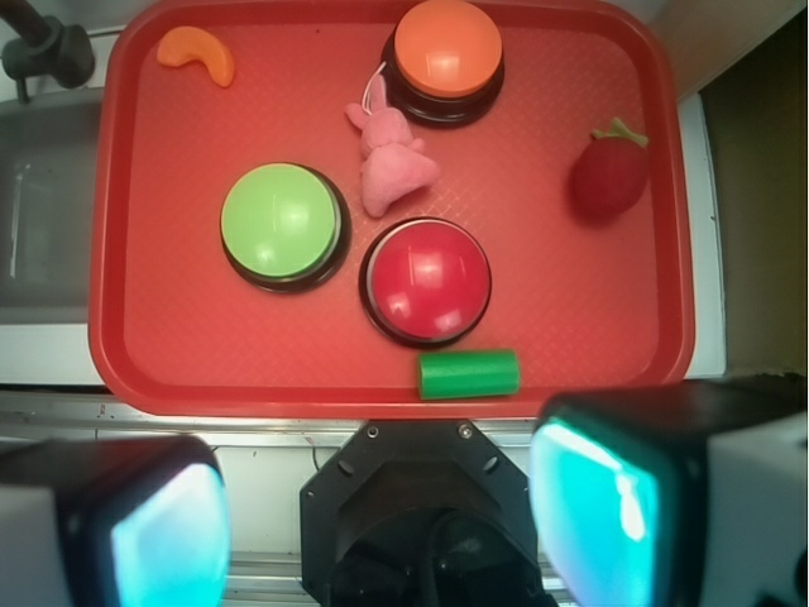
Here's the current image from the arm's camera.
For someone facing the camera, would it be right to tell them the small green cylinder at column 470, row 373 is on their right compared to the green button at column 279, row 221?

no

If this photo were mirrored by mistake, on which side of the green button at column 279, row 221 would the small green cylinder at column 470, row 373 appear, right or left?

left

